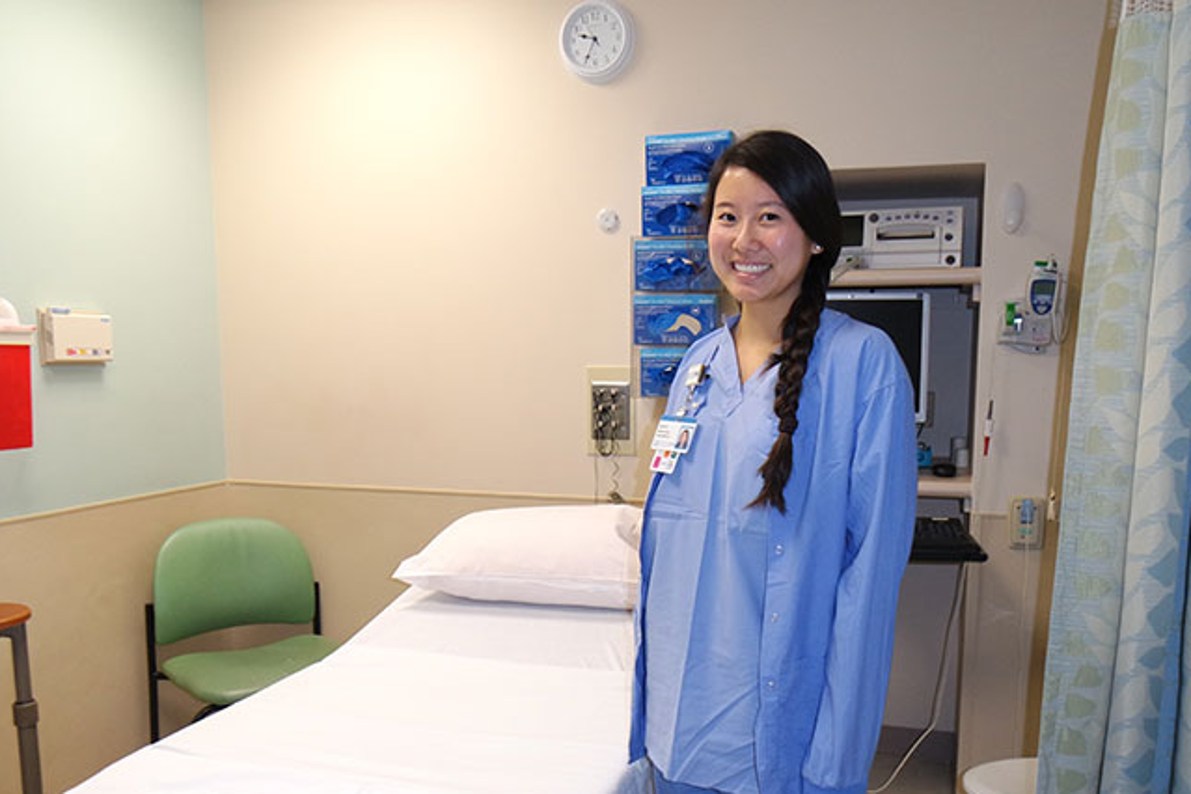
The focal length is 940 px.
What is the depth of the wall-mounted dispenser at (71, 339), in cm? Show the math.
Opposite edges: (37, 336), (113, 336)
Physical span ~ 22.0 cm
Span in the image = 113 - 37 = 76 px
Distance from the camera = focal length * physical span / span in the image = 940 * 22.0 / 76 = 272.1 cm
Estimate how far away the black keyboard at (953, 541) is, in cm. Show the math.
Opposite edges: (910, 552), (987, 554)
Physical span ~ 20.6 cm
Span in the image = sqrt((987 - 910)**2 + (554 - 552)**2) = 77 px
Distance from the camera = focal length * physical span / span in the image = 940 * 20.6 / 77 = 251.5 cm
